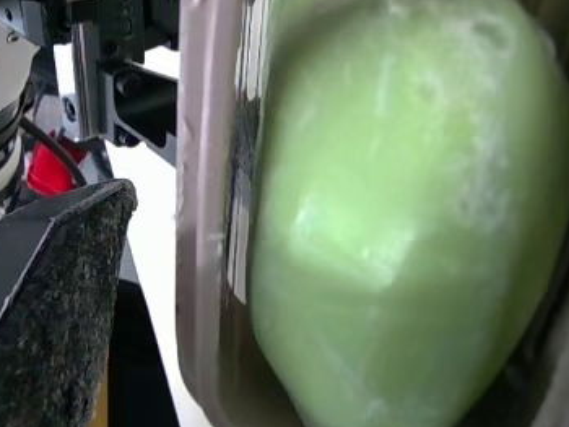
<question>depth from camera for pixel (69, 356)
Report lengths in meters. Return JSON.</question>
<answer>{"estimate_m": 0.075}</answer>
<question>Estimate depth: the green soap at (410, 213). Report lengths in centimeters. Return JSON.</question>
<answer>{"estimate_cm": 5.5}</answer>
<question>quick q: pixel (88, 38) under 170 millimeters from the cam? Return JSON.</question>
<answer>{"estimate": true}</answer>
